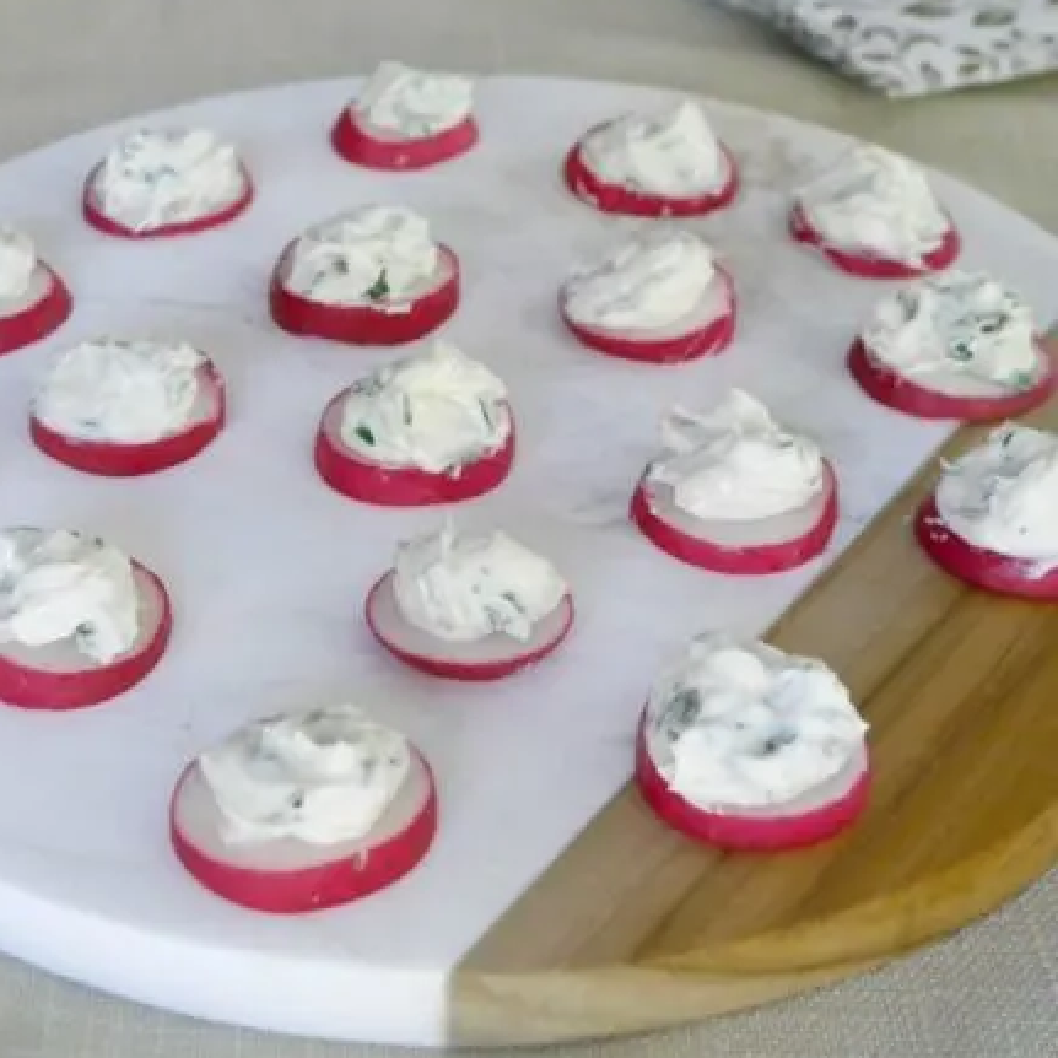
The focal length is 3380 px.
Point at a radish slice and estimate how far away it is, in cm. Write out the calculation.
Location: (303, 860)
Edge pixels: (180, 857), (430, 843)
Apparent span = √((430 - 180)² + (857 - 843)²) = 250 px
True span ≈ 3.1 cm
Distance = focal length · true span / apparent span = 3380 · 3.1 / 250 = 41.9 cm
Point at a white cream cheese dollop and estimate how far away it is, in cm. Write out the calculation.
Location: (749, 725)
Edge pixels: (646, 722), (865, 727)
Apparent span = √((865 - 646)² + (727 - 722)²) = 219 px
True span ≈ 2.7 cm
Distance = focal length · true span / apparent span = 3380 · 2.7 / 219 = 41.7 cm
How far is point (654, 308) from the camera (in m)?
0.51
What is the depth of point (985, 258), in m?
0.54
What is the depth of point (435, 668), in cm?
44.7
